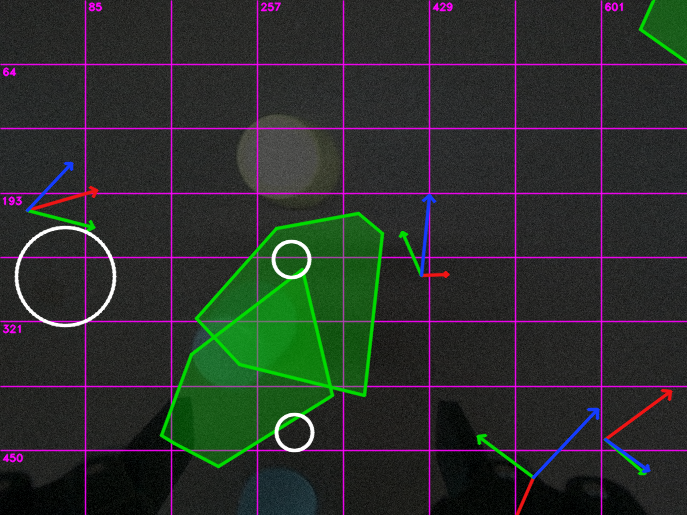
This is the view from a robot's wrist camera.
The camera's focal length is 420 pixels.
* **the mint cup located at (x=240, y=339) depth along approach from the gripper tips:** 13 cm
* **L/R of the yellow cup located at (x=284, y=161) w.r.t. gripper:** left
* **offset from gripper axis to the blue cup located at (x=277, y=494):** 5 cm left, 18 cm down
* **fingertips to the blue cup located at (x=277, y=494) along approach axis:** 19 cm
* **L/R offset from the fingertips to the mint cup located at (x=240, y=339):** 6 cm left
